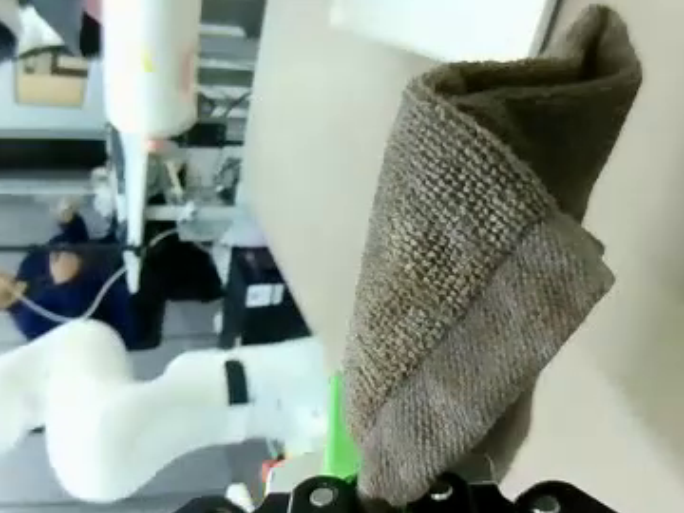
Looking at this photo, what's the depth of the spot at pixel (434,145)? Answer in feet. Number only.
0.3
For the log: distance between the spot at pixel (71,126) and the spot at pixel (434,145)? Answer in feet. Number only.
18.6
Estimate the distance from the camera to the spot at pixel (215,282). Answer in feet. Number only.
8.5
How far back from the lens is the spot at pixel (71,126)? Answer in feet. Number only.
17.1
